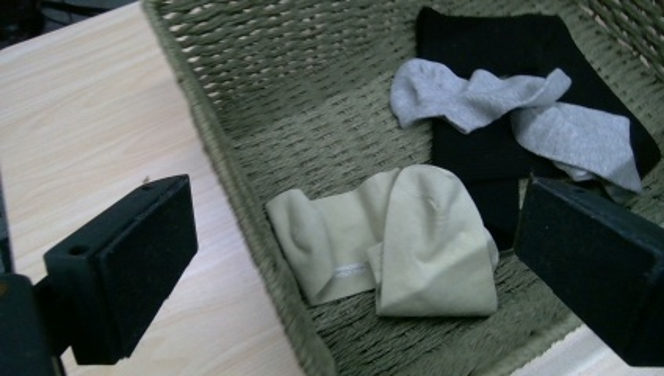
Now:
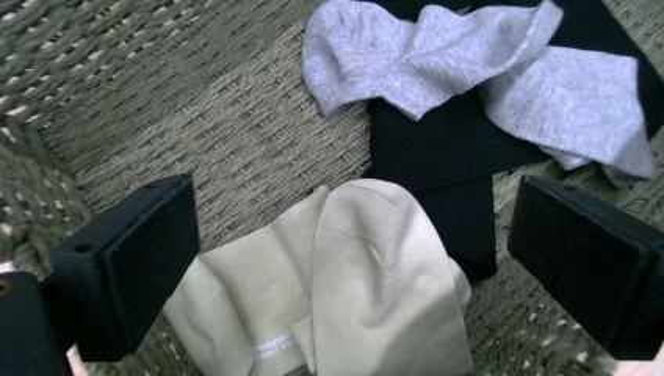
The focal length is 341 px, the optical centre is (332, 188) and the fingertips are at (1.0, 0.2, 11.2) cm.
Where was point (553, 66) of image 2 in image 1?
[565, 114]
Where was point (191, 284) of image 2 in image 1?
[300, 209]
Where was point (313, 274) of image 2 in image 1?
[387, 216]
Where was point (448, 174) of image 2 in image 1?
[486, 171]
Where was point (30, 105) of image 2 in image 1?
[221, 92]
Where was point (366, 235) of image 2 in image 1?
[427, 194]
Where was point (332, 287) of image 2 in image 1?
[400, 224]
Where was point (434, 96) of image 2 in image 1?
[479, 120]
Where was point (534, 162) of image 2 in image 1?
[550, 174]
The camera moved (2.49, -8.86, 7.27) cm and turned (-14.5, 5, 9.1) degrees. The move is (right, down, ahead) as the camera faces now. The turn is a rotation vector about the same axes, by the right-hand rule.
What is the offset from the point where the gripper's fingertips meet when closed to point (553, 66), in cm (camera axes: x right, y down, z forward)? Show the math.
Same point in image 1: (565, 114)
Lens distortion: small
Corrected for the turn = (565, 114) rotated by (14.5, -5, -9.1) degrees = (523, -14)
Disparity in y = -14 - 66 = -80 px
Pixels from centre = -14 - 188 = -202 px
Depth = (focal length * move down - pixels from centre * move ahead) / disparity = (341 * (-8.86) - (-202) * 7.27) / (-80) = (-3021.26 - (-1468.54)) / (-80) = -1552.72 / (-80) = 19.4 cm
Right of the camera = (x - centre x) * depth / focal length = (553 - 332) * 19.4 / 341 = 12.6 cm
Down from the camera = (y - centre y) * depth / focal length = (66 - 188) * 19.4 / 341 = -6.9 cm
From the fingertips = (right, down, depth) - fingertips = (12.6, -6.9, 19.4) - (1.0, 0.2, 11.2) = (11.6, -7.1, 8.2) cm
Between the fingers? no
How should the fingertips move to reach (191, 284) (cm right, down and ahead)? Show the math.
Same point in image 1: (300, 209)
Lens distortion: small
Corrected for the turn = (300, 209) rotated by (14.5, -5, -9.1) degrees = (266, 129)
Disparity in y = 129 - 284 = -155 px
Pixels from centre = 129 - 188 = -59 px
Depth = (focal length * move down - pixels from centre * move ahead) / disparity = (341 * (-8.86) - (-59) * 7.27) / (-155) = (-3021.26 - (-428.93)) / (-155) = -2592.33 / (-155) = 16.7 cm
Right of the camera = (x - centre x) * depth / focal length = (191 - 332) * 16.7 / 341 = -6.9 cm
Down from the camera = (y - centre y) * depth / focal length = (284 - 188) * 16.7 / 341 = 4.7 cm
From the fingertips = (right, down, depth) - fingertips = (-6.9, 4.7, 16.7) - (1.0, 0.2, 11.2) = (-7.9, 4.5, 5.5) cm
Between the fingers? no
